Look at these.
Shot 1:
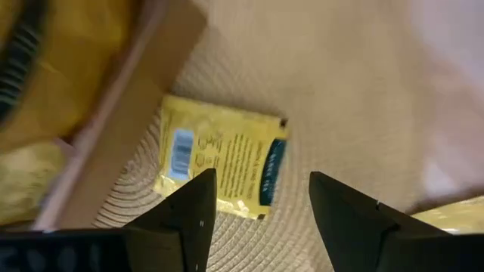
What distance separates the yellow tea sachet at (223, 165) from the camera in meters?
0.149

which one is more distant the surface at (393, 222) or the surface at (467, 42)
surface at (467, 42)

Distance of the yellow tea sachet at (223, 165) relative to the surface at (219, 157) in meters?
0.006

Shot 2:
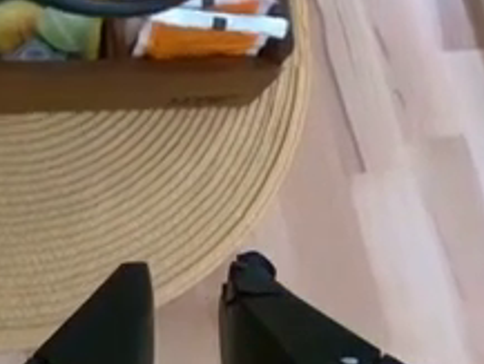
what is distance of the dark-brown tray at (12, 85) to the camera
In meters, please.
0.327

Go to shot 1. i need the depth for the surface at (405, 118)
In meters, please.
0.137

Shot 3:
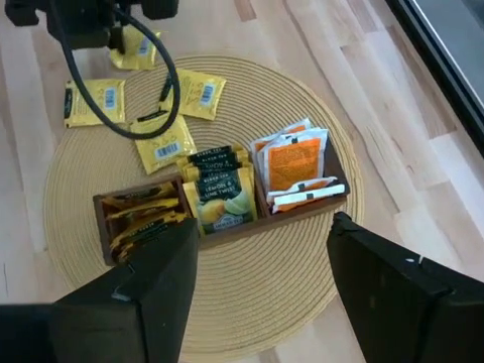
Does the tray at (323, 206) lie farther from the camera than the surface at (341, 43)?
No.

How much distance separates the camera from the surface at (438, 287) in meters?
0.062

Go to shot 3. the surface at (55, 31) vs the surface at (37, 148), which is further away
surface at (37, 148)

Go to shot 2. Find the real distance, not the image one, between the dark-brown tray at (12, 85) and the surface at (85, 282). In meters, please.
0.102

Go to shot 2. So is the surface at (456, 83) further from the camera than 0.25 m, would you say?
Yes.

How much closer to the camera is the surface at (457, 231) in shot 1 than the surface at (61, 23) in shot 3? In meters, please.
0.138

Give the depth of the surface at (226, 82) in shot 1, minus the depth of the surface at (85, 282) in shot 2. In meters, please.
-0.211

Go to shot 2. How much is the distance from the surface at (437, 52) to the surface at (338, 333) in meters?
0.422

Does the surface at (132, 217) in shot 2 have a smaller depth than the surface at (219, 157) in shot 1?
No.

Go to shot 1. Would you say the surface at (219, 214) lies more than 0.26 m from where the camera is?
No.

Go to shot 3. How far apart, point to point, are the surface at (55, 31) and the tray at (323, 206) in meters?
0.291

